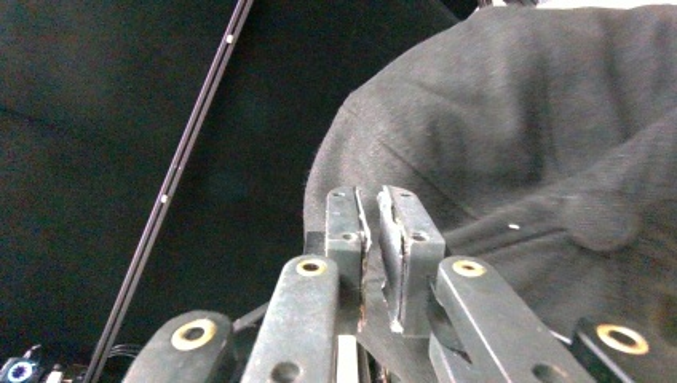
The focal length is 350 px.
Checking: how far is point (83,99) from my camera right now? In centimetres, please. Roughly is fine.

95 cm

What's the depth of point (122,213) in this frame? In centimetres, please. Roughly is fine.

104 cm

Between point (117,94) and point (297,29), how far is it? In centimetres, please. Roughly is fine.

57 cm

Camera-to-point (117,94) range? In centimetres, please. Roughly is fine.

97 cm

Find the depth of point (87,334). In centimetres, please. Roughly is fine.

109 cm

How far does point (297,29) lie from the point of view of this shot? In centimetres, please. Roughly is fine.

111 cm

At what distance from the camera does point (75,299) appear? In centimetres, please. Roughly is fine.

105 cm

